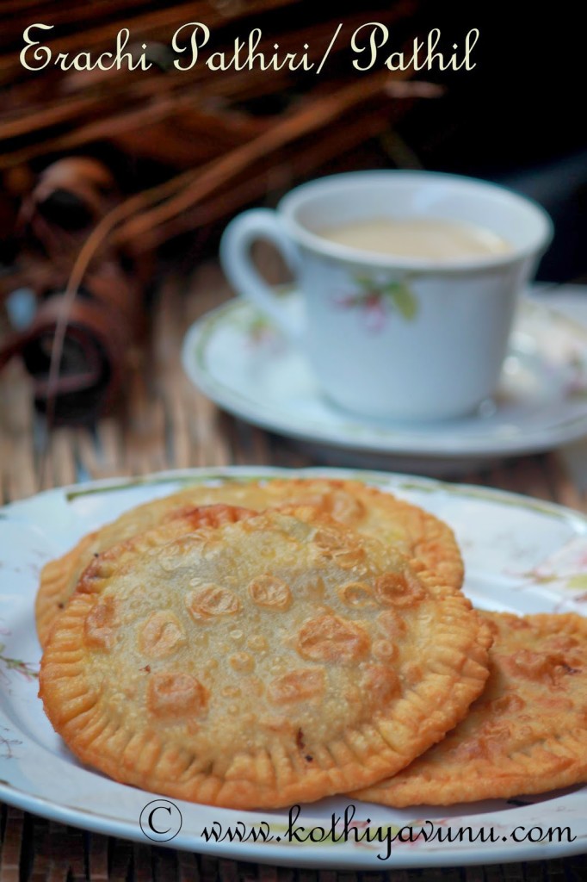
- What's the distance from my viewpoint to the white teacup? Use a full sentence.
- Looking through the camera, the white teacup is about 492 mm away.
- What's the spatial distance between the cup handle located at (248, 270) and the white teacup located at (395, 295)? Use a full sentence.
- A straight line from the cup handle located at (248, 270) to the white teacup located at (395, 295) would be 70 mm long.
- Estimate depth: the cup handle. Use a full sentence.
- The camera depth at the cup handle is 543 mm.
